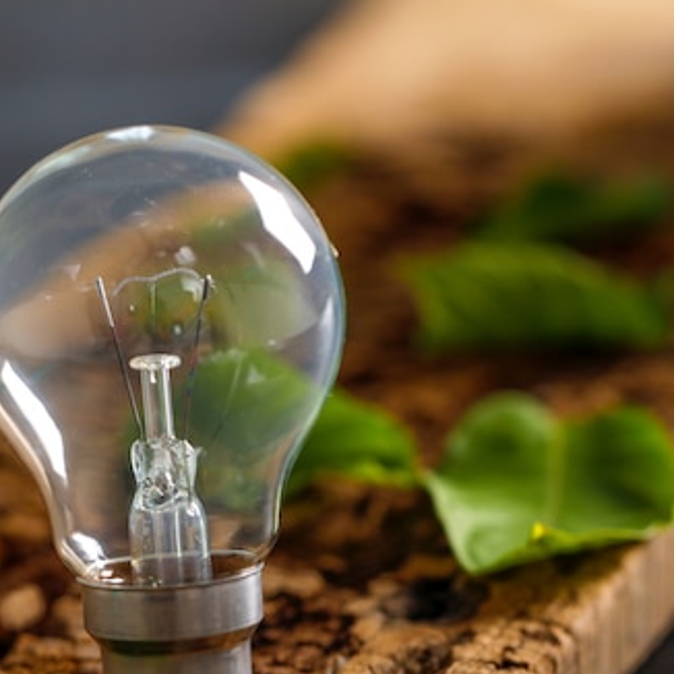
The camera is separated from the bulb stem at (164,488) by 16.5 inches.
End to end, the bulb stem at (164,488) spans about 1.3 inches.
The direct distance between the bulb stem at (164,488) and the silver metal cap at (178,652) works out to 1.0 inches.
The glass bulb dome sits 16.5 inches from the camera.
